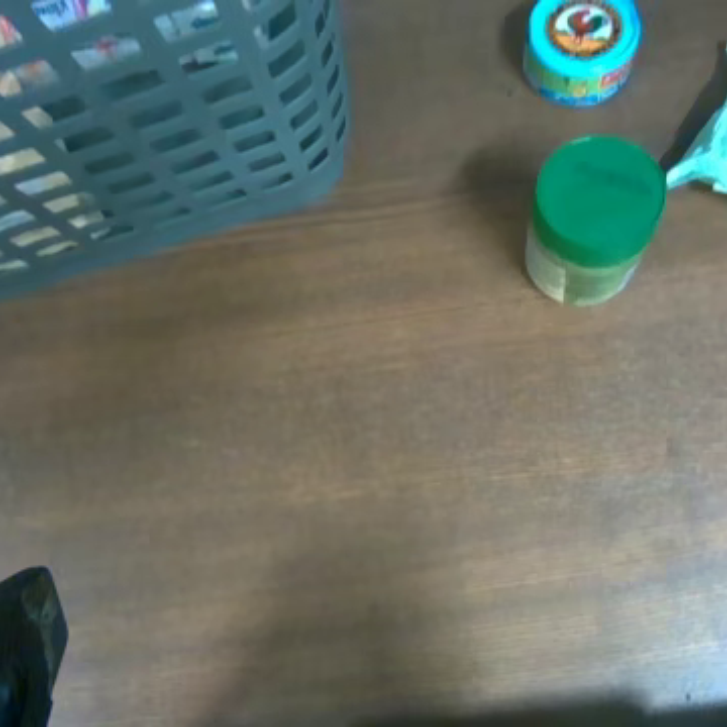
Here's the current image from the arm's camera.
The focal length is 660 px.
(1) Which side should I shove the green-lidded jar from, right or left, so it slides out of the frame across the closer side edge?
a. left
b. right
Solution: a. left
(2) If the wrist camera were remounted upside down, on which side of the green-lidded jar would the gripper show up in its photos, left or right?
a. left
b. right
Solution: b. right
